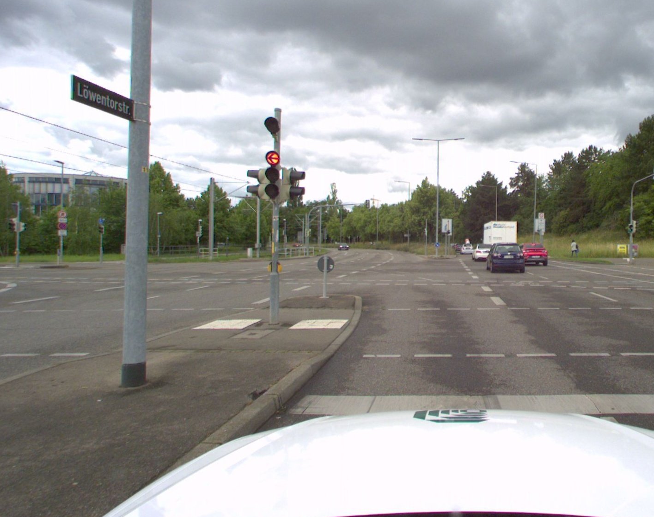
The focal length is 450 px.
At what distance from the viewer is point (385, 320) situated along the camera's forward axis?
874 cm

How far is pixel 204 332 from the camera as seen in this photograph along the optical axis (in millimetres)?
8259

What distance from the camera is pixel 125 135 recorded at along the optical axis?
4753mm

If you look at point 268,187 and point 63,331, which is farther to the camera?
point 63,331

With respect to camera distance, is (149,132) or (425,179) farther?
(425,179)

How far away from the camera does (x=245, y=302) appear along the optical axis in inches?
488

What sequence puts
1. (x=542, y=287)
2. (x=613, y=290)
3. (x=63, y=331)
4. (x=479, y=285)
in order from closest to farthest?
(x=63, y=331) < (x=613, y=290) < (x=542, y=287) < (x=479, y=285)

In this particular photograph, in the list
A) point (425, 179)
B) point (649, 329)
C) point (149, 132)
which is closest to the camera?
point (149, 132)

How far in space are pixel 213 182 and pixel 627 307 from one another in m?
73.4

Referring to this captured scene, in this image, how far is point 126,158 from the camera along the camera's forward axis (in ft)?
15.9

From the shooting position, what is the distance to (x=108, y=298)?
14964mm

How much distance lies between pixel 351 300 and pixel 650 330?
662 cm

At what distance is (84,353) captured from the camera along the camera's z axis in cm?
732

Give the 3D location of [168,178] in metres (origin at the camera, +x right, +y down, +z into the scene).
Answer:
(-20.84, -11.20, 70.35)

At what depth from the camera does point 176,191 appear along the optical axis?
71240 mm

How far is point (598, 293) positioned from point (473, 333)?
660 cm

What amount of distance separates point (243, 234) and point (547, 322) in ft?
258

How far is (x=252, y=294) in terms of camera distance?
14.2m

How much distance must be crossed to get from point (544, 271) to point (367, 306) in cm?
1499

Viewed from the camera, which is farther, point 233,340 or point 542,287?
point 542,287

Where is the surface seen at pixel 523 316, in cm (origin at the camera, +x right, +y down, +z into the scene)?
(394, 119, 838)

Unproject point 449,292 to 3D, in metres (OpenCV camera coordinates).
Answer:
(3.65, 1.01, 12.95)

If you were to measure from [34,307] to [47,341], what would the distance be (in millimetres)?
5660
